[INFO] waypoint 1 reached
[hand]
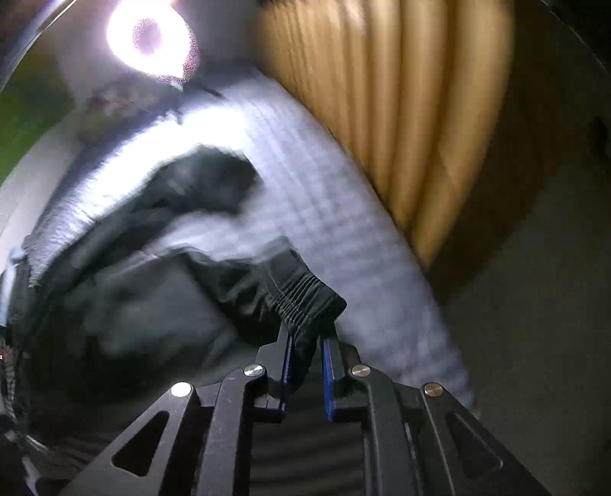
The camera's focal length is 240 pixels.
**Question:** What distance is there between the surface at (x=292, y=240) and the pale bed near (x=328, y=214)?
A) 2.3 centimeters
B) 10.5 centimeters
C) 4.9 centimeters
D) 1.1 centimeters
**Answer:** C)

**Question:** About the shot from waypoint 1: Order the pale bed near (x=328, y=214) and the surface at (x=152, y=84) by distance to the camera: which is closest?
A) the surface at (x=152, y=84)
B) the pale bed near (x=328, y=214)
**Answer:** B)

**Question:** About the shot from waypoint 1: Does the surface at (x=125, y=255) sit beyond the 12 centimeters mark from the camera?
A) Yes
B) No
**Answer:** A)

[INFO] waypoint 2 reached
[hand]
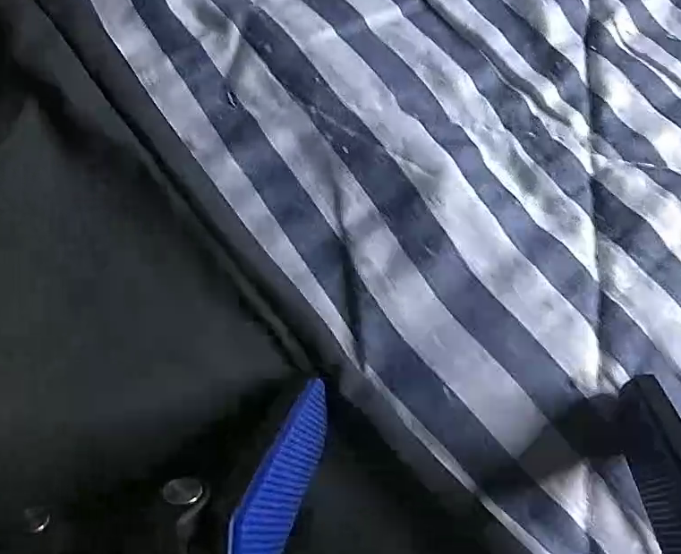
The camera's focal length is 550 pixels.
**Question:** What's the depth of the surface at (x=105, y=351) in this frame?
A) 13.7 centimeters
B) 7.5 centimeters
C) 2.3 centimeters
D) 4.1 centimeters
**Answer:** A)

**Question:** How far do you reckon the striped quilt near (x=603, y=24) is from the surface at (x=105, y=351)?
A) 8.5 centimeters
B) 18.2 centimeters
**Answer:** B)

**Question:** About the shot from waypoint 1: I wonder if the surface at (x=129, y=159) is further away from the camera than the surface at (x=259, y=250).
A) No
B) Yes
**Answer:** B)

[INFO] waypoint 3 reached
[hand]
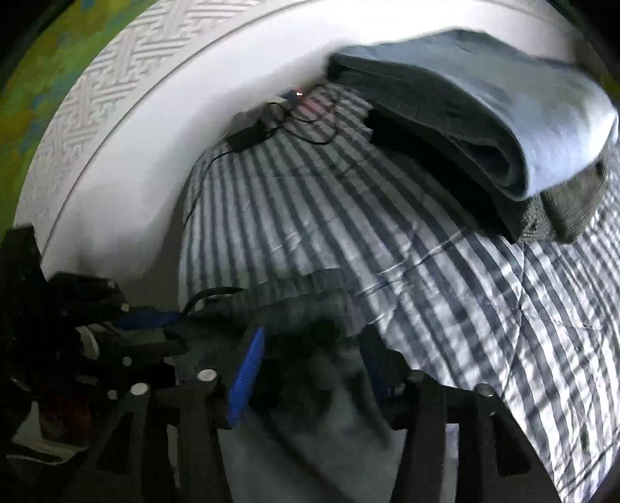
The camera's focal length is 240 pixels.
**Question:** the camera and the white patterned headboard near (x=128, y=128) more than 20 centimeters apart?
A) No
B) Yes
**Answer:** B)

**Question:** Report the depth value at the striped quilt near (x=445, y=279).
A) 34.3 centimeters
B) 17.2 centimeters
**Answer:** B)

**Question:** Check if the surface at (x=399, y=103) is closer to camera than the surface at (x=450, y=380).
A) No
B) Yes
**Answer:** A)

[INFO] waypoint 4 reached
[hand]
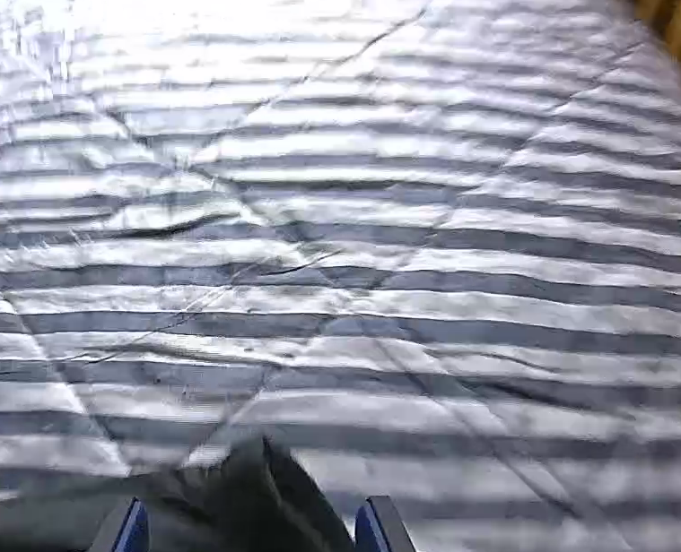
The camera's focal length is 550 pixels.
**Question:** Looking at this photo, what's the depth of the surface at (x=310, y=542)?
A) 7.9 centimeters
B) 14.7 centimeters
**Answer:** B)

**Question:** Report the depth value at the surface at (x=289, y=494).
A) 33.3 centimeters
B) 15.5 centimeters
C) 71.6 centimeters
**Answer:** B)

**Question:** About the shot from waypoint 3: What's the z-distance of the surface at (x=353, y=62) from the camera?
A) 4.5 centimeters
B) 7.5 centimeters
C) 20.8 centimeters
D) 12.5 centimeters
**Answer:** C)

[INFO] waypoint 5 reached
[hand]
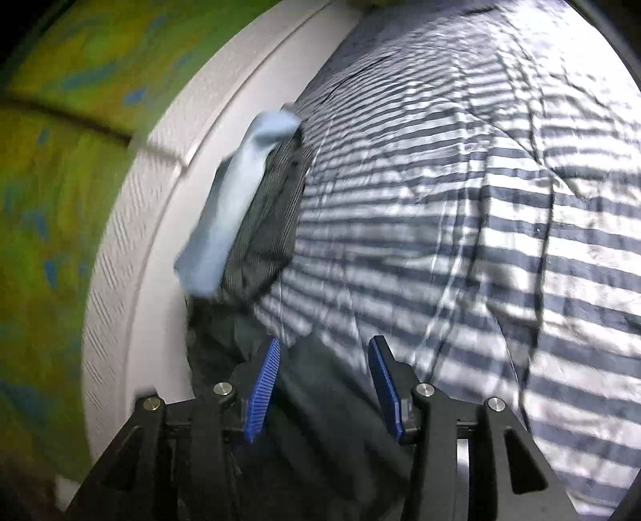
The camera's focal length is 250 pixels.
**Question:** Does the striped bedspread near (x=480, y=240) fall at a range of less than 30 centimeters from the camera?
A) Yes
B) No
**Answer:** A)

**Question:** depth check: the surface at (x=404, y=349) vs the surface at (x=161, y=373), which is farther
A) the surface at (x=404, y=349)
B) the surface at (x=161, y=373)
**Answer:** B)

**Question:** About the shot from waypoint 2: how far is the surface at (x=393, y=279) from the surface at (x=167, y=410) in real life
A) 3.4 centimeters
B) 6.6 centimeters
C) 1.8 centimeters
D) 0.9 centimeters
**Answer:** B)

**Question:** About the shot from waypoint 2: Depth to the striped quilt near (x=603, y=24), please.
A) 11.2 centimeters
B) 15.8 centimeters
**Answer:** B)

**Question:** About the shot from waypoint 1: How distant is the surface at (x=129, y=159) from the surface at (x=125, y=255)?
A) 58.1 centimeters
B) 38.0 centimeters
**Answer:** B)

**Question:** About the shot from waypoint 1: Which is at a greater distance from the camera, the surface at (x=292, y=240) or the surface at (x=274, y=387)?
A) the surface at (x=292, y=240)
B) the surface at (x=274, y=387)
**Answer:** A)

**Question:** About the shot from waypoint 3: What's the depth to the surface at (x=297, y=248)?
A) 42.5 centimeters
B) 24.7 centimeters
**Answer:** B)

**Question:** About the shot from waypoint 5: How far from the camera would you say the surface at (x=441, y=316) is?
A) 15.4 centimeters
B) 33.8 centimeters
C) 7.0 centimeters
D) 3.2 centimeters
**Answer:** A)

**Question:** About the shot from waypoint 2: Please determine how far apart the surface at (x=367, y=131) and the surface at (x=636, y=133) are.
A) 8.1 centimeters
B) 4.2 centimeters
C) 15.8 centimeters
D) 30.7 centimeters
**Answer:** A)

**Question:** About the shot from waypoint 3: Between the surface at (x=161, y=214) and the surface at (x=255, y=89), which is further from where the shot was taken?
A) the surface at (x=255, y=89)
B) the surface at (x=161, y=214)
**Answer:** B)

